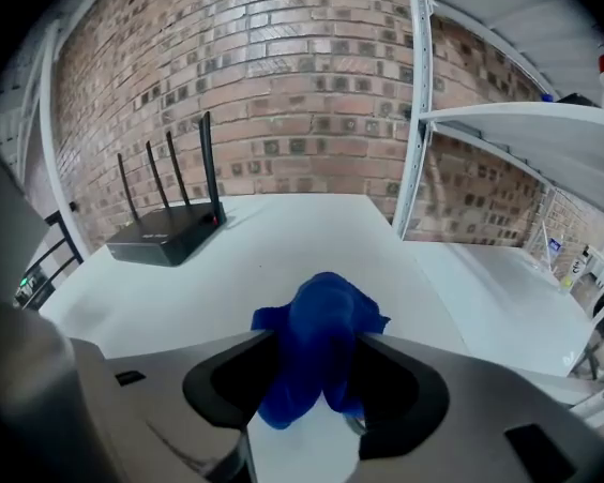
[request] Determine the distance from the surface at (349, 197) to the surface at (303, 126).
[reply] about 25.7 centimeters
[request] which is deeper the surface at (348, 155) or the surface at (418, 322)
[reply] the surface at (348, 155)
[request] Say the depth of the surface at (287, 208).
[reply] about 41.5 centimeters
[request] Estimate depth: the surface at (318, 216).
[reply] about 36.0 centimeters
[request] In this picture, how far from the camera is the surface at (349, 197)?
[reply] about 48.0 centimeters
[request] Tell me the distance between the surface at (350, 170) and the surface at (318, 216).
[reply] about 23.7 centimeters
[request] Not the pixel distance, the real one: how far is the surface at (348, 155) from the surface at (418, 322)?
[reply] about 47.8 centimeters
